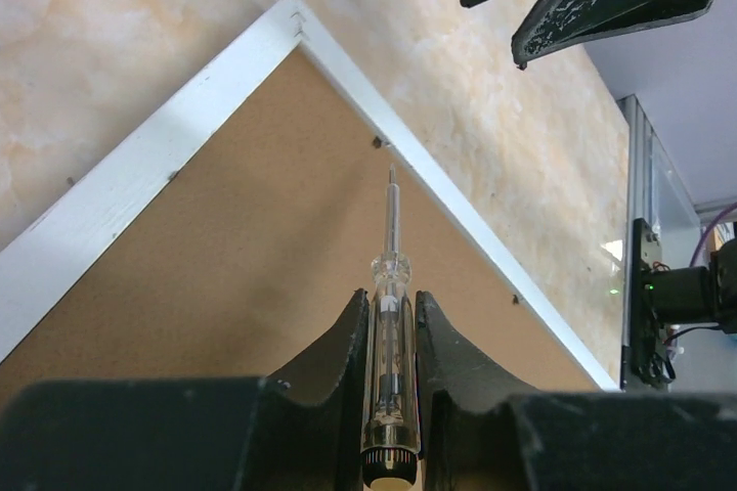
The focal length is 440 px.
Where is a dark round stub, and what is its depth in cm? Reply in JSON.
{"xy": [389, 464], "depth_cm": 9.5}
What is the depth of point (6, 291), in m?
0.117
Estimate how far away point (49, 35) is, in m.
0.151
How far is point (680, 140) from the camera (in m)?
0.702
